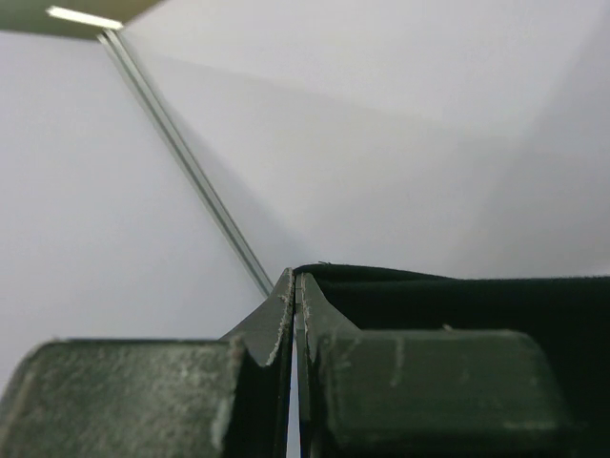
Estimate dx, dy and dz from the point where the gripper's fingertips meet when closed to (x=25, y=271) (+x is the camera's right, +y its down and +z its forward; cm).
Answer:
(-32.8, 2.9, 28.7)

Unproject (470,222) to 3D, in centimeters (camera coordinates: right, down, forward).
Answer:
(37.1, -1.9, 84.2)

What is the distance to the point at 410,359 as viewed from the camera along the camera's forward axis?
0.109 feet

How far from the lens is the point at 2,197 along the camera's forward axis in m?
0.440

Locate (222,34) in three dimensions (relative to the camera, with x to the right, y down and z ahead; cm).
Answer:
(-15.7, -36.9, 70.0)

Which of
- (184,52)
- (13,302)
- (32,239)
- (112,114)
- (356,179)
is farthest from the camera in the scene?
(356,179)

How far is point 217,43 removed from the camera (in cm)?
70.5

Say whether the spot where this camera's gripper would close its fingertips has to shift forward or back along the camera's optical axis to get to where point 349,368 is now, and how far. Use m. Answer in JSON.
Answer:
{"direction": "back", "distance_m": 0.116}

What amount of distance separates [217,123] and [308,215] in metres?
0.275

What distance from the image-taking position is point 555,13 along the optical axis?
0.668 m

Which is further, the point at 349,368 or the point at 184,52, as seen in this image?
the point at 184,52

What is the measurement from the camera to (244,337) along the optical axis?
83 mm

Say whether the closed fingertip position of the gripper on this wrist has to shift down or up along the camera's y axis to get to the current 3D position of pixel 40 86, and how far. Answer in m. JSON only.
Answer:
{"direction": "up", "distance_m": 0.228}

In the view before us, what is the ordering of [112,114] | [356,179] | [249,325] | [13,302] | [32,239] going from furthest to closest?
[356,179], [112,114], [32,239], [13,302], [249,325]

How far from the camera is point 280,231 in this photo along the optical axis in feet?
2.847

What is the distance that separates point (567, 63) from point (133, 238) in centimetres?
84.3

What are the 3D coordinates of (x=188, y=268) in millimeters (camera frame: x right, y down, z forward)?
(-214, 68, 681)

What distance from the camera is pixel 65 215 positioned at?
50.4 cm

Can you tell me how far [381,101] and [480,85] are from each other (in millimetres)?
193

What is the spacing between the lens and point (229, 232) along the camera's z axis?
0.835 m

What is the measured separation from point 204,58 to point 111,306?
0.486 meters

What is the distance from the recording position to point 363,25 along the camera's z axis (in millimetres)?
689

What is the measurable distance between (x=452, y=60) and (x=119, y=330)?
734 mm

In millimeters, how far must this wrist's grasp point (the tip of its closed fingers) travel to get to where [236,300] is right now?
658

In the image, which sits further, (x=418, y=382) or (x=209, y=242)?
(x=209, y=242)

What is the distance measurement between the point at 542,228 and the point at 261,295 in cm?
66.1

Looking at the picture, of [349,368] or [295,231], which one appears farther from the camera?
[295,231]
